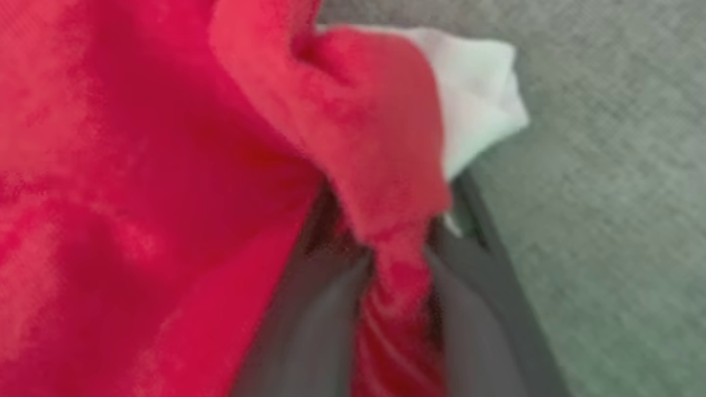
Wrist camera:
From this vantage point, how far off is pixel (553, 85) in cm?
Roughly 8.5 centimetres
Where along the depth axis is pixel (538, 98), counting from the camera in cm?
Roughly 8.6 centimetres
Find the depth of pixel (67, 183). Report lengths in cm.
Roughly 9.6 centimetres
I want to know how far pixel (202, 183) is from the camera. Report lengths in cm.
Roughly 9.5 centimetres
